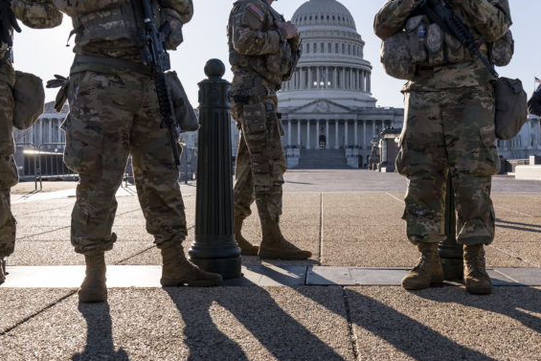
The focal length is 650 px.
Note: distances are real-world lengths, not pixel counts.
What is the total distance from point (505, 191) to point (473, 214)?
12276 millimetres

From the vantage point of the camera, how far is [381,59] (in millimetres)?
4165

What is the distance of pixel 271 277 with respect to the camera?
4236 millimetres

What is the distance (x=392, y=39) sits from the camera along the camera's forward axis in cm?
397

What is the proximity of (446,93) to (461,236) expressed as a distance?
0.85 m

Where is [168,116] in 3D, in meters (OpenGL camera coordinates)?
(-0.59, 0.38, -3.87)

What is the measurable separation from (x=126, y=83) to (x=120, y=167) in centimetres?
48

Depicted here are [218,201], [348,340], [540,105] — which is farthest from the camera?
[540,105]

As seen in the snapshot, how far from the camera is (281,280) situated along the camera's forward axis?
4.10 metres

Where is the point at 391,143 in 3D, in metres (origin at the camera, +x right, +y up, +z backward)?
(8.39, 2.59, -44.62)

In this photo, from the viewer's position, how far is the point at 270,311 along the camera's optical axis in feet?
10.5

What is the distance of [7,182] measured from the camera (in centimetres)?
422

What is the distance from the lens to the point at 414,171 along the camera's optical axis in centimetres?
388

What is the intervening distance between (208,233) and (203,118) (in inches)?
30.6

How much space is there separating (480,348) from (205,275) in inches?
74.7

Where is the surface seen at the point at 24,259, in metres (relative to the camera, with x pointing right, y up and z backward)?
(-1.87, -0.60, -5.15)

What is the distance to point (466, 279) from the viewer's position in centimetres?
365

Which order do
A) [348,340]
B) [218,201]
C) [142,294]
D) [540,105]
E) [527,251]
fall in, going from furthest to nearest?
[540,105] > [527,251] > [218,201] > [142,294] > [348,340]

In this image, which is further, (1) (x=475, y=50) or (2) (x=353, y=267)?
(2) (x=353, y=267)

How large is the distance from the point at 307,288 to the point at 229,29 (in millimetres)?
2590

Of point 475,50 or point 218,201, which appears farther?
point 218,201

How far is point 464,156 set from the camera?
147 inches
